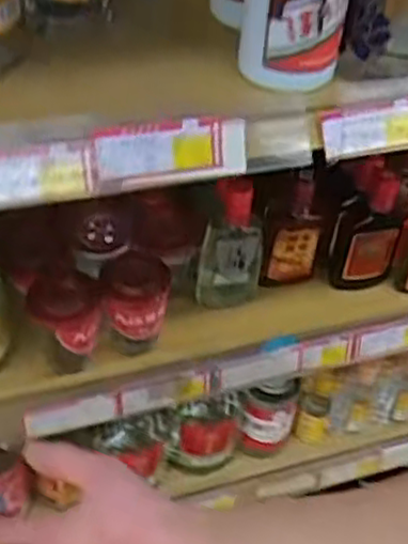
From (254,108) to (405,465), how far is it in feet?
2.151

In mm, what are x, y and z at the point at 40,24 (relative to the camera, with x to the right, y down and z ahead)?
(-132, -201, 625)

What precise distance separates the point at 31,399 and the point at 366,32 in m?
0.455

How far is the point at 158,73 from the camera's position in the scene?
24.76 inches

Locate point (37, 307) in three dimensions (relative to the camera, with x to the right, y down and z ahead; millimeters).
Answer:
(-151, 32, 711)

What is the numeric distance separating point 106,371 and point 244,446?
12.67 inches

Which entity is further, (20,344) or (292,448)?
(292,448)

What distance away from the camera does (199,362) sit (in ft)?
2.537

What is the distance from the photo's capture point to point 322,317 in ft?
2.743

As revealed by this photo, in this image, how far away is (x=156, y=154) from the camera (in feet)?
1.824

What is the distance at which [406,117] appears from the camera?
0.603 m

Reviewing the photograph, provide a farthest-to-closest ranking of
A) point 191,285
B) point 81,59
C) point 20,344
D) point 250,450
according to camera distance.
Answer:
point 250,450, point 191,285, point 20,344, point 81,59

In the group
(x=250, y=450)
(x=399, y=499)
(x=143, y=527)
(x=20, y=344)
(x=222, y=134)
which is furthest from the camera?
(x=250, y=450)

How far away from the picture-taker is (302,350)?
798mm

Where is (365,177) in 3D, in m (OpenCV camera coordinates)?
(0.161, -0.093, 0.758)

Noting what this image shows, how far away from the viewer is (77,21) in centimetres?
62.7

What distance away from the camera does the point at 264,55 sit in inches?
22.45

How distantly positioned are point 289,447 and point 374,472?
0.135 m

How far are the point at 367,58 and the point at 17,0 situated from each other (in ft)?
0.877

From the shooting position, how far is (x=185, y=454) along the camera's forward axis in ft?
3.269

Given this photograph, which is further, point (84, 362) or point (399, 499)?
point (84, 362)

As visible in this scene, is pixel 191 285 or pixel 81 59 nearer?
pixel 81 59

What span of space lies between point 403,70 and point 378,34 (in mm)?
45
